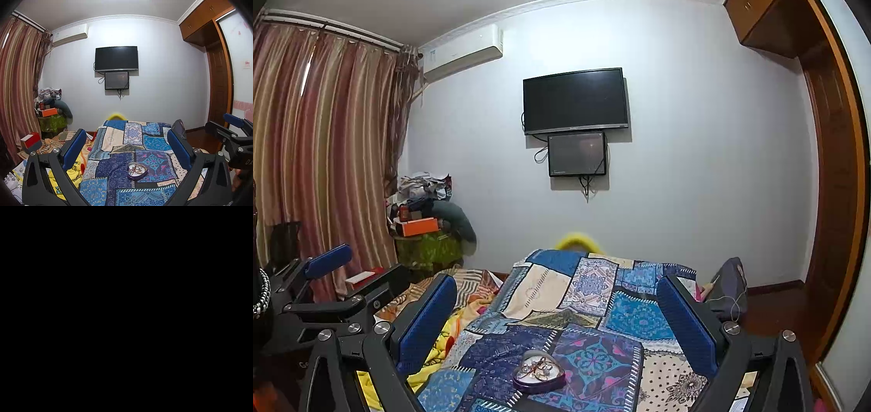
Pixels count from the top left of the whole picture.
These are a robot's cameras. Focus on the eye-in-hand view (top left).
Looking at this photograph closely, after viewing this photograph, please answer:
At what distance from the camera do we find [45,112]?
3.671 ft

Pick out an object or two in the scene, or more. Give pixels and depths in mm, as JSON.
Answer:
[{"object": "patchwork quilt", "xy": [134, 142], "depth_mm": 769}]

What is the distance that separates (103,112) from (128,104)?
0.466m

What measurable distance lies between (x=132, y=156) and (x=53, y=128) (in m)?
1.440

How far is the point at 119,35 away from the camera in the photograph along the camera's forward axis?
59.92 inches

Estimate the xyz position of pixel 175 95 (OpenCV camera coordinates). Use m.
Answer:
(0.916, -0.132, 1.694)

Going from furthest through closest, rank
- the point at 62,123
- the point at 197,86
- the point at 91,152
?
the point at 197,86
the point at 62,123
the point at 91,152

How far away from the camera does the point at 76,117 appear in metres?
1.688

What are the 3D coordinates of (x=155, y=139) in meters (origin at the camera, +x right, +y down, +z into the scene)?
(0.267, 0.350, 0.828)

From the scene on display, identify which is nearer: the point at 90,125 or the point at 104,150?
the point at 104,150

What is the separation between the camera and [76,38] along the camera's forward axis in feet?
4.807

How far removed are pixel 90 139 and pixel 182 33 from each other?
258.3cm

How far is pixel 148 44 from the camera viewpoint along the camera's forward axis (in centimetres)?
155.9

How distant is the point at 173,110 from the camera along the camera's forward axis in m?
1.734

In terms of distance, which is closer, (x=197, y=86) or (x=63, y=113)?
(x=63, y=113)

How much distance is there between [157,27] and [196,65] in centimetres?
116.9

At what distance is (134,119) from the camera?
5.684ft

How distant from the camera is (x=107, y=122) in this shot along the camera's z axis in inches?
38.05
